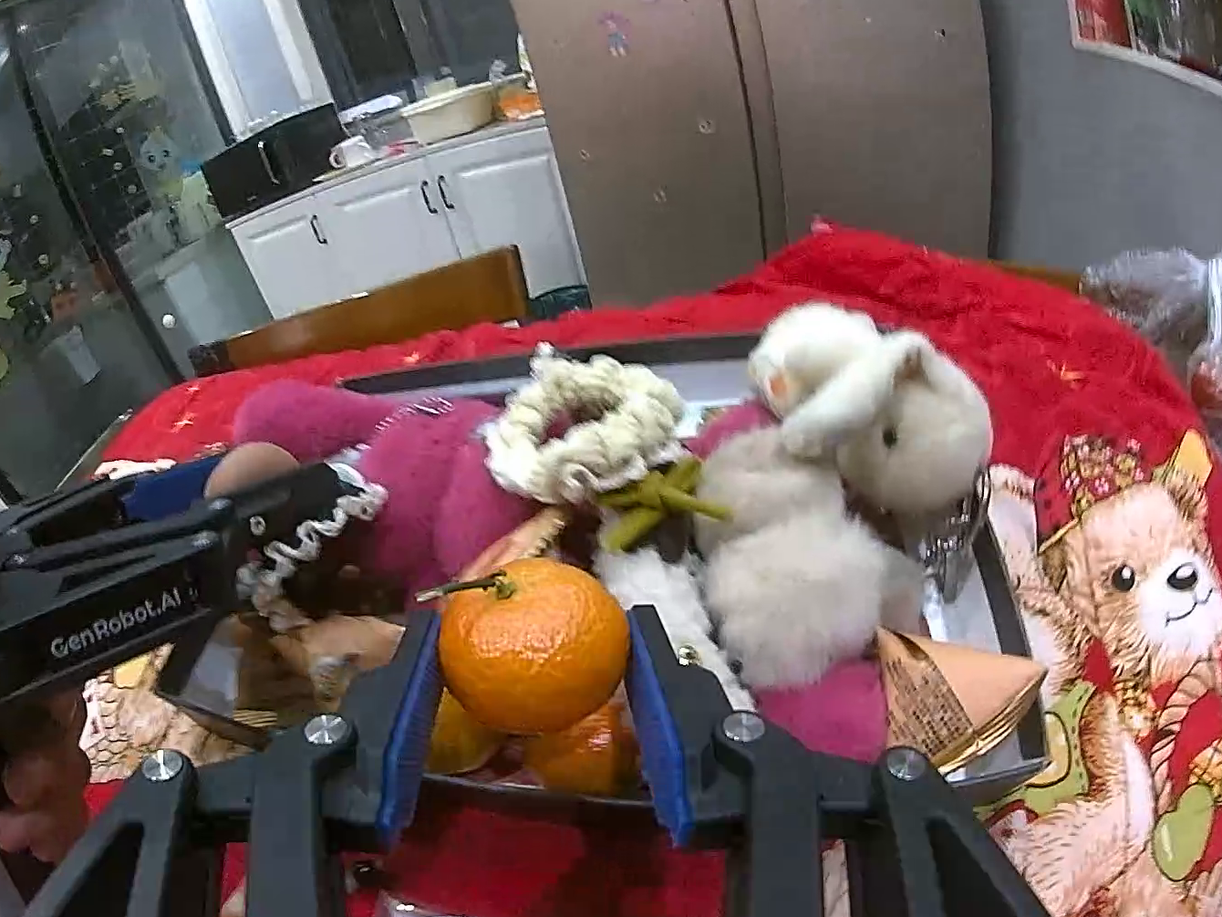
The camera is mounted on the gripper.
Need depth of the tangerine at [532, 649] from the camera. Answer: 0.098 meters
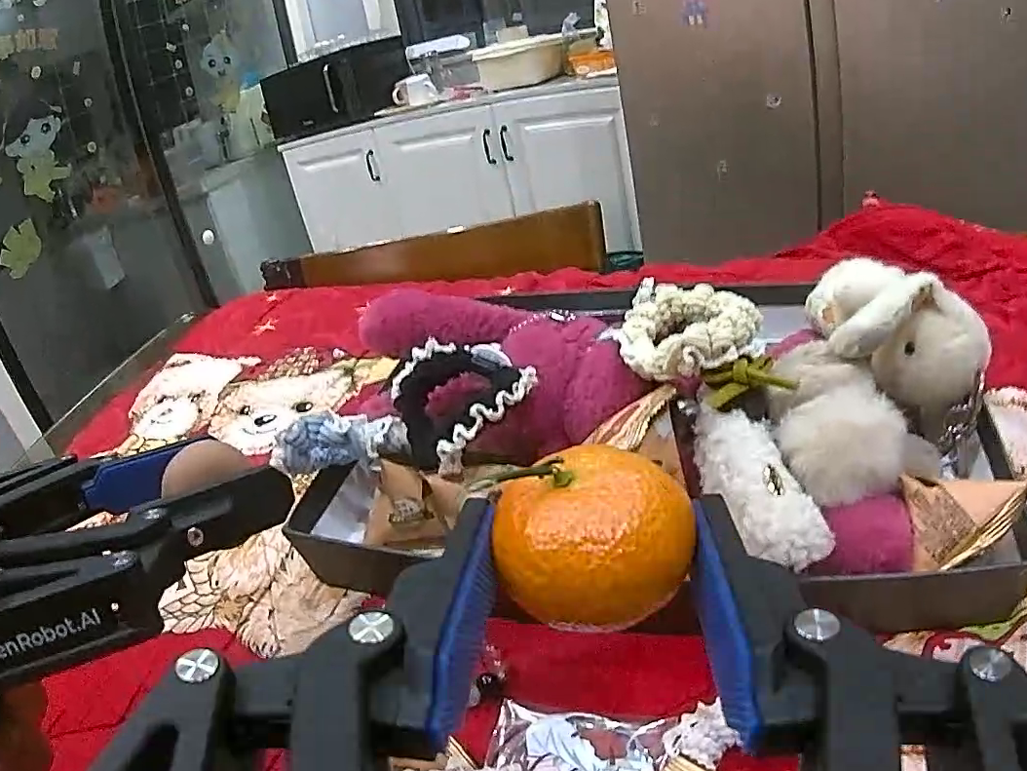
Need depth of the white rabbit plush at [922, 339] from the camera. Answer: 0.234 meters
